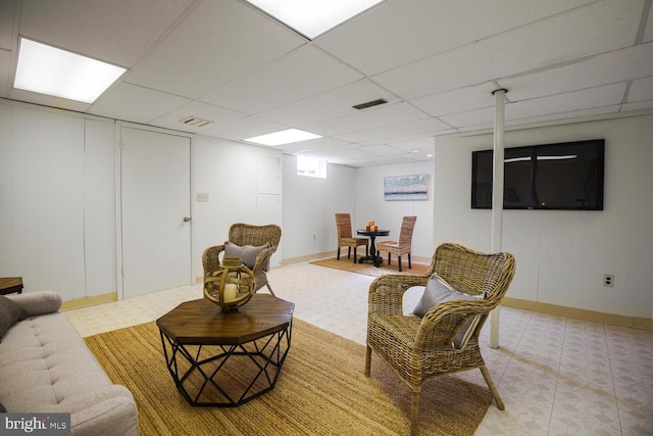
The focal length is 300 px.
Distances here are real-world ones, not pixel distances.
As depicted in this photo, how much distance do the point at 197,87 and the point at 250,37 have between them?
1051mm

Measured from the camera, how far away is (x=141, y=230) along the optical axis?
3979mm

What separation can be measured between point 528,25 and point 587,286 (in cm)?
308

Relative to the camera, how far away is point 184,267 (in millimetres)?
4434

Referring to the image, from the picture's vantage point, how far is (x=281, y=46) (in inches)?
77.2

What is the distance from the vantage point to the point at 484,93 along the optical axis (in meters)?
2.72

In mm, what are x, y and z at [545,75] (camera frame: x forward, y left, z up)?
(2336, -1702, 1111)

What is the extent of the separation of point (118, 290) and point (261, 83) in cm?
318

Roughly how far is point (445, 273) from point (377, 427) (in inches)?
44.4

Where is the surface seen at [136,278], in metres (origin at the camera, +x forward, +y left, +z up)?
(3.95, 2.50, -0.79)

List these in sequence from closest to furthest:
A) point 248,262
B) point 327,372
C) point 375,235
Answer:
1. point 327,372
2. point 248,262
3. point 375,235

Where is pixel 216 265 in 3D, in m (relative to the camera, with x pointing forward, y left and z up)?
(3.42, 1.25, -0.55)

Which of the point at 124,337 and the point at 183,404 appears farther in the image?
the point at 124,337

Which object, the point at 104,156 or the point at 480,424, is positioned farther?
the point at 104,156

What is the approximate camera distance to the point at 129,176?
12.6ft

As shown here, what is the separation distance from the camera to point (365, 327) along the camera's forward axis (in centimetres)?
302

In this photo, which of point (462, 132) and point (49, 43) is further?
point (462, 132)

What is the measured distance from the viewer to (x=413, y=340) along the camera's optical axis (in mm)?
1730

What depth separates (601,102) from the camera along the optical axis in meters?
2.89

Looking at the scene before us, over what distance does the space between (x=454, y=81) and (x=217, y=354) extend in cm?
293

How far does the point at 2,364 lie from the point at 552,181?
4.81 m

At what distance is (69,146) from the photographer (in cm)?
341

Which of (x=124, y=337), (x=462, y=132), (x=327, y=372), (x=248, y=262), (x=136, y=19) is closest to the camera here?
(x=136, y=19)
